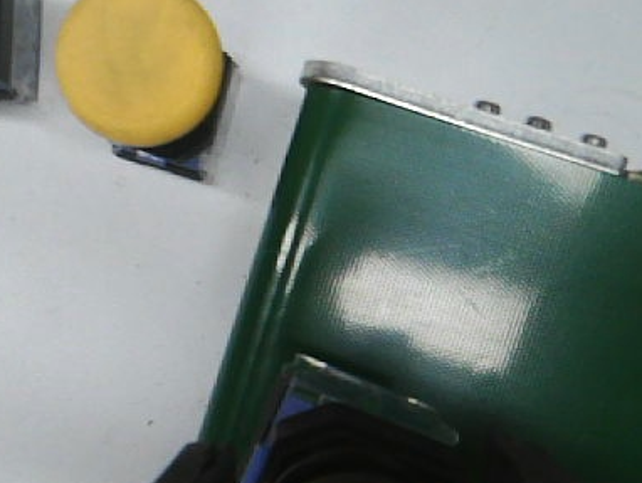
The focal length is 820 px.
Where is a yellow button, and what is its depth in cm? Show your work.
Position in the image: (140, 56)
Opposite edges: (63, 87), (218, 35)
Size in the image = √((218 - 63)² + (87 - 35)²) = 163 px
Actual size ≈ 3.7 cm
Distance = focal length · actual size / size in the image = 820 · 3.7 / 163 = 18.6 cm
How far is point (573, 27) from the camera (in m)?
0.27
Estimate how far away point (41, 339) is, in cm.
26.3
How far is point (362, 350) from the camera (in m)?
0.20
